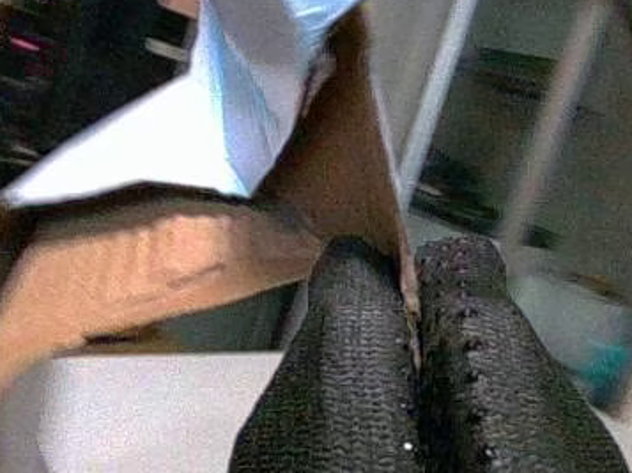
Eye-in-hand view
Question: Say whether the spot at (133, 240) sits closer to the lens than the spot at (347, 392) does. Write 1 for yes and 0 for no.
Answer: 0

Question: Is the spot at (526, 399) less than 1.4 inches away from where the picture was taken? Write 1 for yes and 0 for no.
Answer: 0

Question: Can you estimate how far the spot at (443, 349) is from the spot at (347, 392)? In inches, please. Leave out the unit.
Answer: 0.5

Question: Is the spot at (227, 229) or the spot at (310, 379) the nearer one?
Answer: spot at (310, 379)

Question: What is the distance between the spot at (399, 314) and the spot at (310, 379), measured point to point? In inches, please. Leave out the unit.
Answer: 0.7

